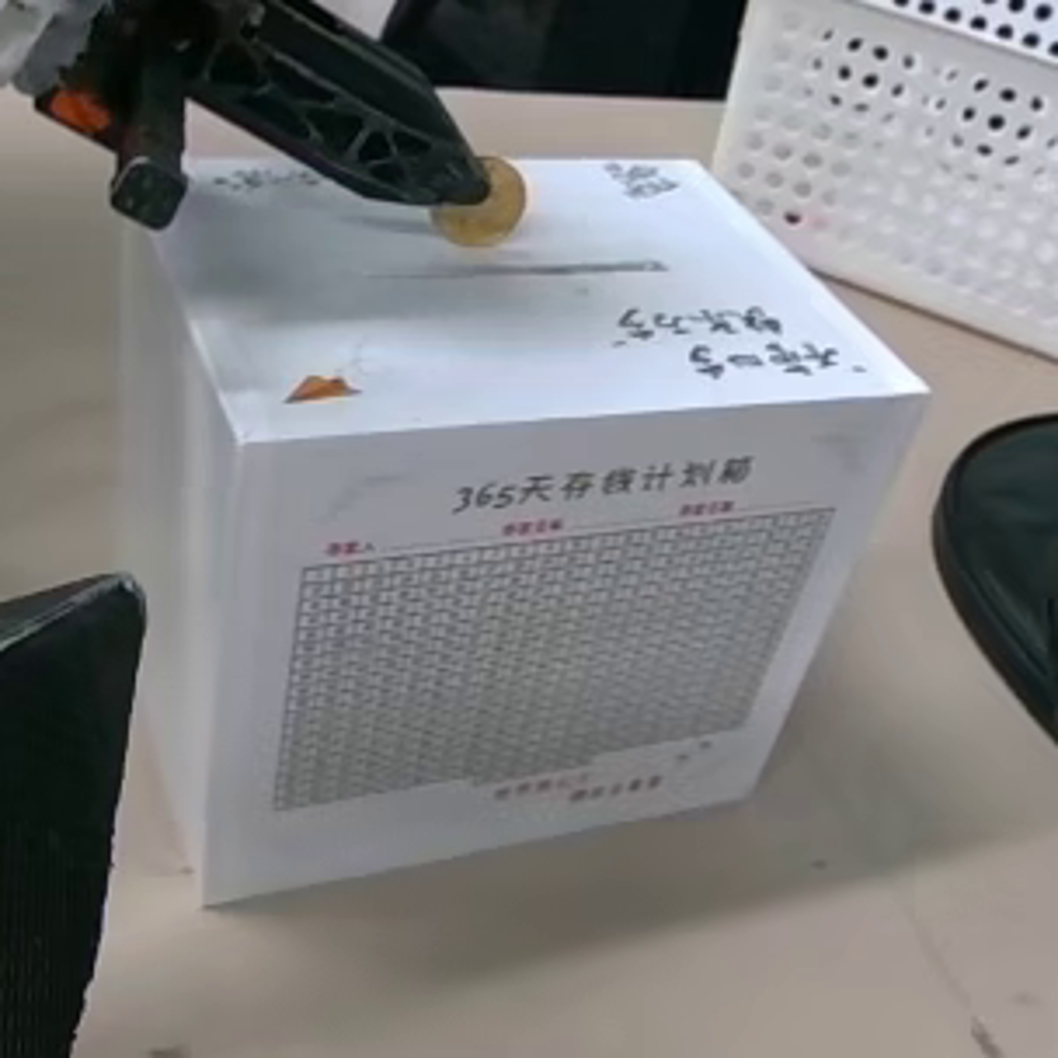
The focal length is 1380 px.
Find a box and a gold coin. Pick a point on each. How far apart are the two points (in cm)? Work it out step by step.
Box: at (495, 527), depth ≈ 28.9 cm
Gold coin: at (475, 227), depth ≈ 32.4 cm
Offset in the image plane ≈ 7.1 cm
Depth offset = 32.4 − 28.9 = 3.5 cm
Straight-line distance = √(offset in the image plane² + depth offset²) = √(7.1² + 3.5²) = 7.9 cm
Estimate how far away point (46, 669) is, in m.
0.081
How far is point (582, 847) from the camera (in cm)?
37.5
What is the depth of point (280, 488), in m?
0.266
